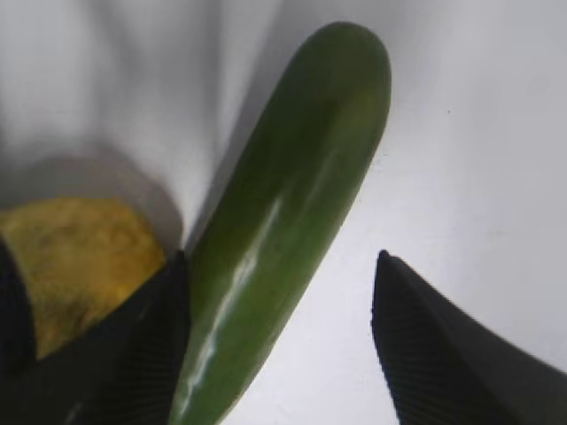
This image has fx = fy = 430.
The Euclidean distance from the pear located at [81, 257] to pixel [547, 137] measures 0.18 m.
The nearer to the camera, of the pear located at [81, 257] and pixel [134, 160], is the pear located at [81, 257].
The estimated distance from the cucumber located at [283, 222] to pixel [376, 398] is 0.13 m.
